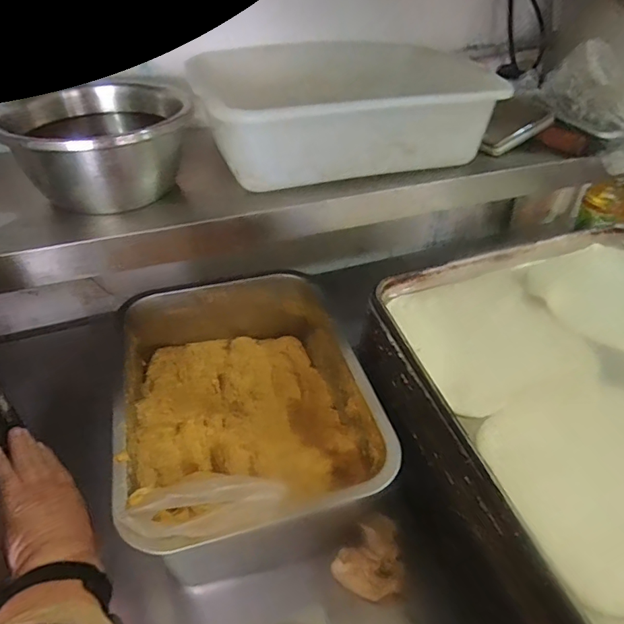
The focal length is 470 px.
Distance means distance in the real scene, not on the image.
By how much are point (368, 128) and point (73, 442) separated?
685mm

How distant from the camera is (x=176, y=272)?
844 mm

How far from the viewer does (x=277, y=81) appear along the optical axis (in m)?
0.662

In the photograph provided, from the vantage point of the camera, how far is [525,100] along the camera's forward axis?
2.174ft

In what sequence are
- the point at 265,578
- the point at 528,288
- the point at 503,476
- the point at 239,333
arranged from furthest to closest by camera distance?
the point at 239,333
the point at 528,288
the point at 265,578
the point at 503,476

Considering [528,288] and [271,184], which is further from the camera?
[528,288]

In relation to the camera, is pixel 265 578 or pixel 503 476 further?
pixel 265 578

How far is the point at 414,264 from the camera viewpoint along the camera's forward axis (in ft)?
3.468

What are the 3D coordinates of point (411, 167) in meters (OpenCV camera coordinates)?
(0.119, -0.173, 0.567)

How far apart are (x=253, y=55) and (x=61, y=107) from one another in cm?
25.6

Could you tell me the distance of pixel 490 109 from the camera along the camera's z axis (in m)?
0.540

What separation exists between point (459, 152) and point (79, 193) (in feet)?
1.444

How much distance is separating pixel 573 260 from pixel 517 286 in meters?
0.089

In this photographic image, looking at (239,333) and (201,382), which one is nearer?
(201,382)

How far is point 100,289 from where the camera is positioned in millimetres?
805

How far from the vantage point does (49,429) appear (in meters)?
0.769

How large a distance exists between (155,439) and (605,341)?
1.661ft

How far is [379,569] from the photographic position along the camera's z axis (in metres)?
0.496

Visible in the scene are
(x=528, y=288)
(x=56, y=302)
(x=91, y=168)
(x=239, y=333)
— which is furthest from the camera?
(x=56, y=302)

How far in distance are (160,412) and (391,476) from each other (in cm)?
27.5

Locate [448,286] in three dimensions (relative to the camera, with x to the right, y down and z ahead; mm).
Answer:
(176, -33, 609)

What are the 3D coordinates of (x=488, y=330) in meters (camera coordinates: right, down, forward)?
(0.205, 0.022, 0.549)

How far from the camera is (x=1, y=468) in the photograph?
1.405 feet
